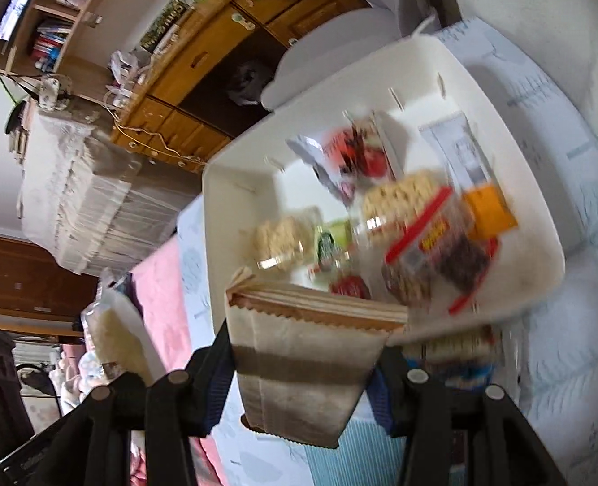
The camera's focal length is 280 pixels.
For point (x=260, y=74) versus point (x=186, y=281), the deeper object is point (x=260, y=74).
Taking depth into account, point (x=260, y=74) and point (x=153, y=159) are 0.71 m apart.
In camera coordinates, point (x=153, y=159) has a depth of 1.26 m.
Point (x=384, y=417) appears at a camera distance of 0.07 m.
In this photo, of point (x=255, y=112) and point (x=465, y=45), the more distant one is point (x=255, y=112).
